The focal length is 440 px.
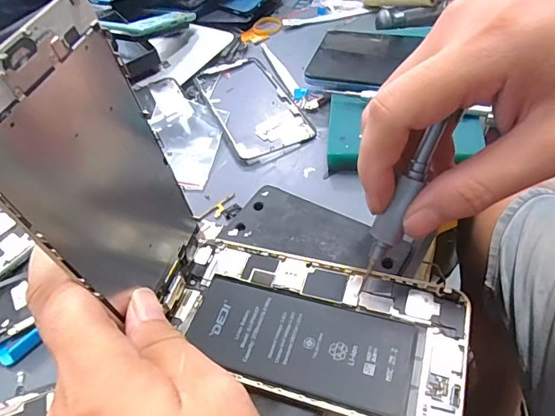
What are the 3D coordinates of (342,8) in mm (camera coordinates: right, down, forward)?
(69, -212, 472)

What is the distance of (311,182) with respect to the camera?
1.053 feet

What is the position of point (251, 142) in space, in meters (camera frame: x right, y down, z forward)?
(-0.021, -0.052, 0.354)

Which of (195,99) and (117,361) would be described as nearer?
(117,361)

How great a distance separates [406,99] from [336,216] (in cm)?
11.5

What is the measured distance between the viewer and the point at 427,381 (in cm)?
20.6

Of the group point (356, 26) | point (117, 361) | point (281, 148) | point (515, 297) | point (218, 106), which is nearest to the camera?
point (117, 361)

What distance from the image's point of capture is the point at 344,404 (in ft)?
0.667

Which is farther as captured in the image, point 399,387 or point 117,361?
point 399,387

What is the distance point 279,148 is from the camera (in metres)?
0.344

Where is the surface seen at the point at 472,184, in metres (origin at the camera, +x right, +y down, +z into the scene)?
(0.082, -0.010, 0.187)

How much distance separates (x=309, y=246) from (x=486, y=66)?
139 millimetres

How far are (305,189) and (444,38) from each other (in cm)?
15.3

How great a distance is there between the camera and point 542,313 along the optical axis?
481 millimetres

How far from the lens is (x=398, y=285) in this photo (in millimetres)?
238

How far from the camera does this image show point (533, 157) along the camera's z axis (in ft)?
0.574

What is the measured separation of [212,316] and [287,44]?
30.6 centimetres

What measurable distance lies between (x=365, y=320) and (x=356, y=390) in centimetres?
3.5

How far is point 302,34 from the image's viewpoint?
45.5 centimetres

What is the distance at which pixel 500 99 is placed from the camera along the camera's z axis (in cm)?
17.6

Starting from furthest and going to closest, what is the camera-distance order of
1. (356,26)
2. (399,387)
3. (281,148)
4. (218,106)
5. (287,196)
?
1. (356,26)
2. (218,106)
3. (281,148)
4. (287,196)
5. (399,387)

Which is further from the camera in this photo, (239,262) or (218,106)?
(218,106)
